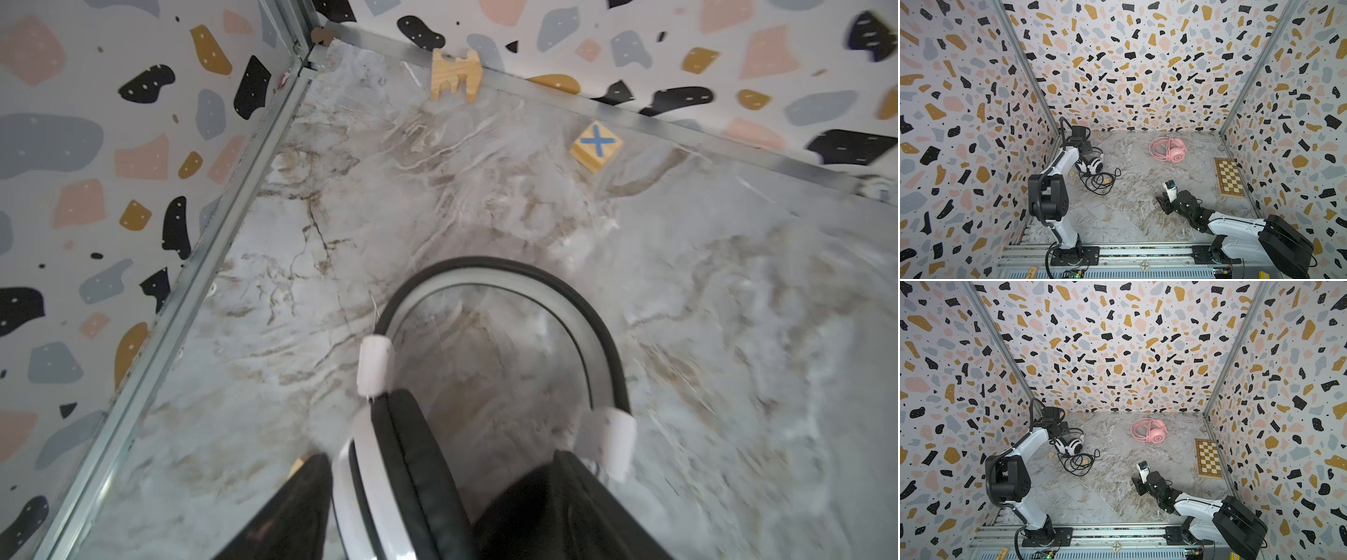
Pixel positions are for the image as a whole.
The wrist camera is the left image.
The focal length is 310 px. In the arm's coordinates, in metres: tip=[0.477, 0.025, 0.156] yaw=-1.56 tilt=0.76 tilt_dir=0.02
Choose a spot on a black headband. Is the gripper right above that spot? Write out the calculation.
Black headband: pixel (535, 285)
Going straight down, the gripper lands at: (439, 446)
Error right in the image: about 0.069 m
Error up in the image: about 0.093 m
Image right, in the arm's axes = (cos(yaw), sin(yaw)) = (cos(-1.56), sin(-1.56)) = (0.011, -1.000)
Image up, in the arm's axes = (-sin(yaw), cos(yaw)) = (1.000, 0.011)
Move = error right * image right + error up * image up = 0.069 * (0.011, -1.000) + 0.093 * (1.000, 0.011) = (0.094, -0.068) m
Target = tip + move = (0.477, 0.025) + (0.094, -0.068) = (0.571, -0.043) m
Distance to move = sqrt(0.094^2 + (-0.068)^2) = 0.116 m
Lined up (within 0.02 m)? 0.116 >= 0.02, so no
